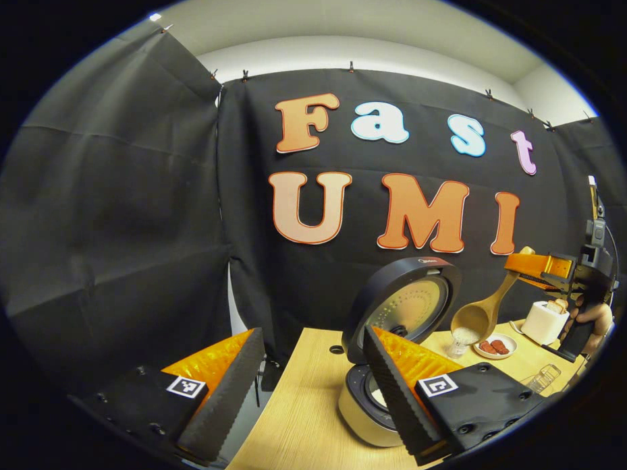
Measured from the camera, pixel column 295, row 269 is 90 cm away.
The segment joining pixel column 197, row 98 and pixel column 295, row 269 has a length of 100 cm.
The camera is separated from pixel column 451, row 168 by 71 cm.
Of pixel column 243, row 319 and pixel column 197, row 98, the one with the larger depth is pixel column 243, row 319.
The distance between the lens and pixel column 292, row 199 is 85 cm.
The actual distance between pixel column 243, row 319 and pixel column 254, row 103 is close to 122 cm.
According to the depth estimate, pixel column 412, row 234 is 76 cm from the camera.
